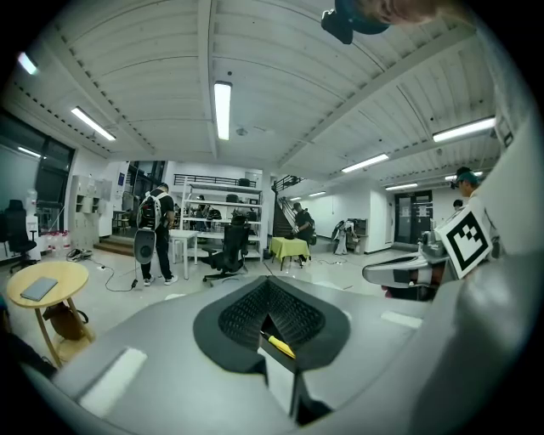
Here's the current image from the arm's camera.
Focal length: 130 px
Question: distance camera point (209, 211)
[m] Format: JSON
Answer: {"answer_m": 3.06}

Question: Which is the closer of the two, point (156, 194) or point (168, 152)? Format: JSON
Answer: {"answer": "point (156, 194)"}

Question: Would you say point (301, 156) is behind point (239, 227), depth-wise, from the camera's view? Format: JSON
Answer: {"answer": true}

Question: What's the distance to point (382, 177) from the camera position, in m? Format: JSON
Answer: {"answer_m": 3.85}

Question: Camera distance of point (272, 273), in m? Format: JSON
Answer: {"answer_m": 2.57}

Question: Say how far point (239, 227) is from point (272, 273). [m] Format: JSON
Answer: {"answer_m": 1.40}

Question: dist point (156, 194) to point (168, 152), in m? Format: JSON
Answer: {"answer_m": 2.55}

